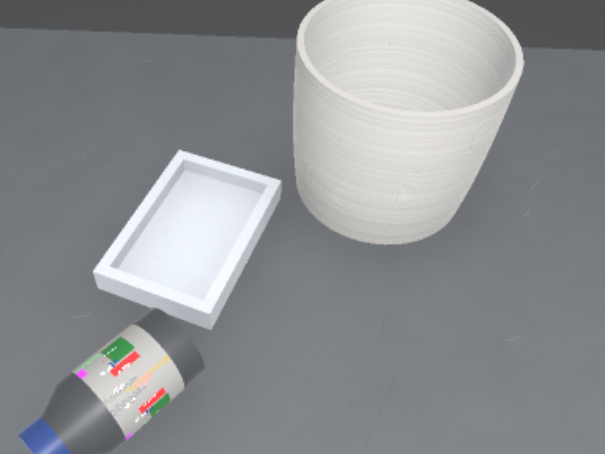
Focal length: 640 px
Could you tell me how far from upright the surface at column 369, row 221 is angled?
6 deg
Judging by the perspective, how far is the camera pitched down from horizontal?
50 deg
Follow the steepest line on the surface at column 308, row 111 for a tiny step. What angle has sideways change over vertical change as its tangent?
1 deg
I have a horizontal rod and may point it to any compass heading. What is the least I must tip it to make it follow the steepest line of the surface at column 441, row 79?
87 deg
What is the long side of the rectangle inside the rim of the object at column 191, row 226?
4 inches
